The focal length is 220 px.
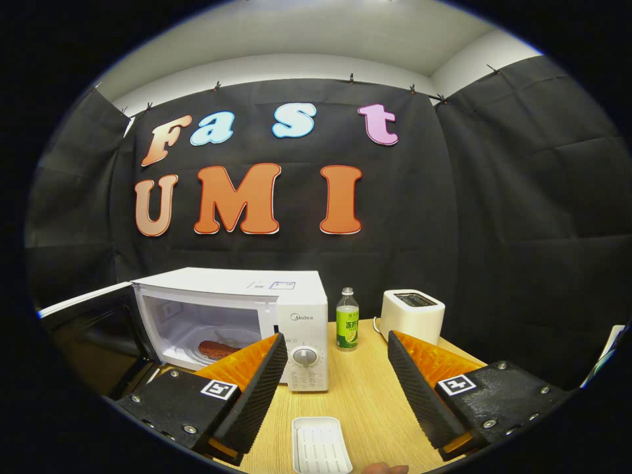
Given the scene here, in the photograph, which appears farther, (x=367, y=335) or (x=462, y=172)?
(x=462, y=172)

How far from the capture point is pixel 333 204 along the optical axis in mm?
787

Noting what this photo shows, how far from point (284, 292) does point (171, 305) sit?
37.3 cm

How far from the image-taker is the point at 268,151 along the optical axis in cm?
78.2

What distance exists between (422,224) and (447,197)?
21.3 cm

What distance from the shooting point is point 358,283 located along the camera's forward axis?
77.8cm

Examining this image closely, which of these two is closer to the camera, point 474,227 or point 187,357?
point 187,357

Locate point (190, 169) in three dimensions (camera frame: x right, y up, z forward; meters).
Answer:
(-0.552, 0.333, 0.763)

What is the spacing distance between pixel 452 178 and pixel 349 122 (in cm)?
57.3

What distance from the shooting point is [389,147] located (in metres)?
0.818

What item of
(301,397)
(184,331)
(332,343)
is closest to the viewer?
(301,397)

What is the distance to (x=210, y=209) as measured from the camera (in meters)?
0.758

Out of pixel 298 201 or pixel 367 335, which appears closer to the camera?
pixel 367 335

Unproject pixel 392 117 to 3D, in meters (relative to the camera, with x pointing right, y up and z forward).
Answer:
(0.360, 0.669, 0.830)

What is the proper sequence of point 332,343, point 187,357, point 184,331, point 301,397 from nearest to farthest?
point 301,397, point 187,357, point 184,331, point 332,343

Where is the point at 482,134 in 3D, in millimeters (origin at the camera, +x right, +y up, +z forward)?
(764, 561, 647)

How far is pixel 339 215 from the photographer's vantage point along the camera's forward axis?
0.786 meters

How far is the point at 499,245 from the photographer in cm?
60.2

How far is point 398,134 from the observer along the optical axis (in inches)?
32.77

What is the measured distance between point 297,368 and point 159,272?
0.803m

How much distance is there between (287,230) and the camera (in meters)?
0.773

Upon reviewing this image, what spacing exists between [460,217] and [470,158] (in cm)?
33.6

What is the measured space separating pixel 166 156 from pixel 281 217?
693 mm
